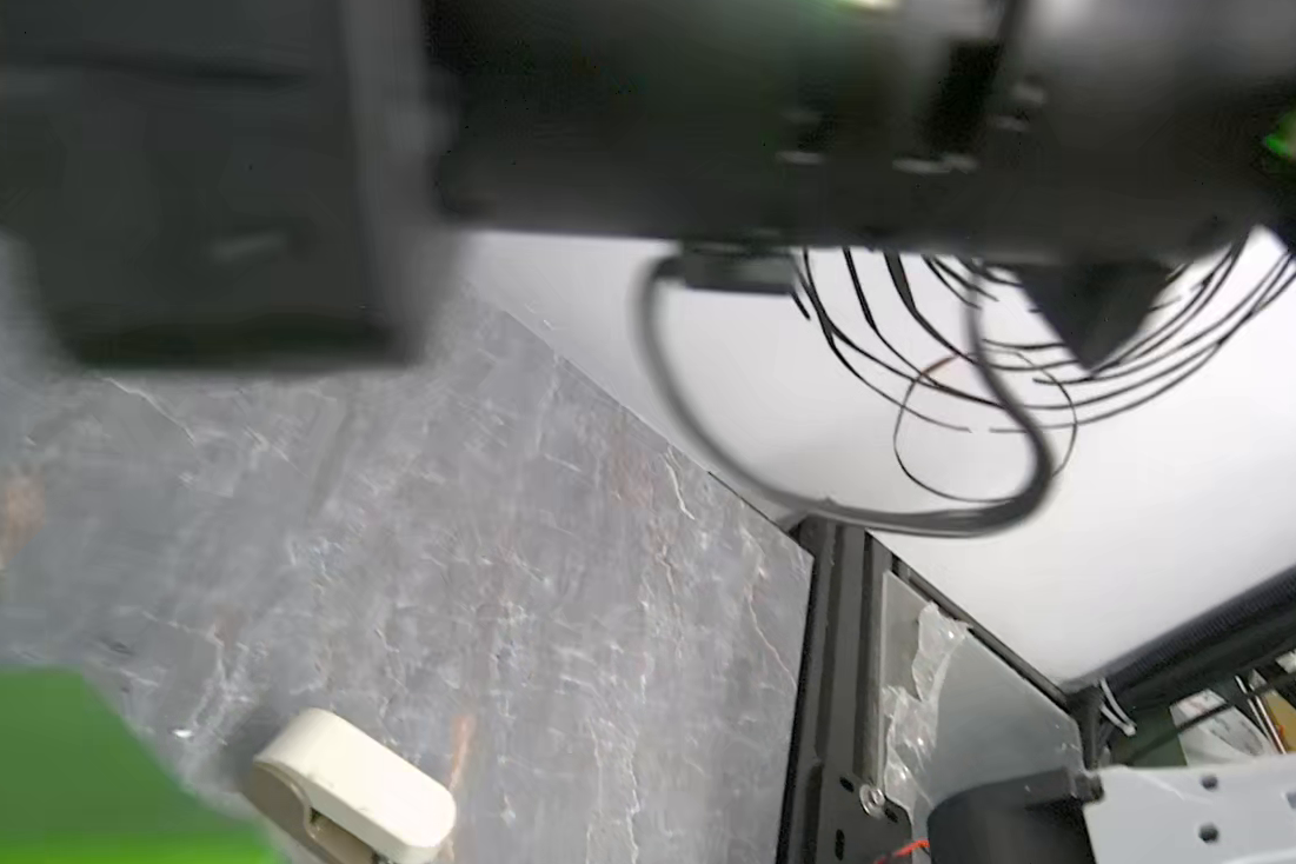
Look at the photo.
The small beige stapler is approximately 4 centimetres in width.
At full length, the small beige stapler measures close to 6 centimetres.
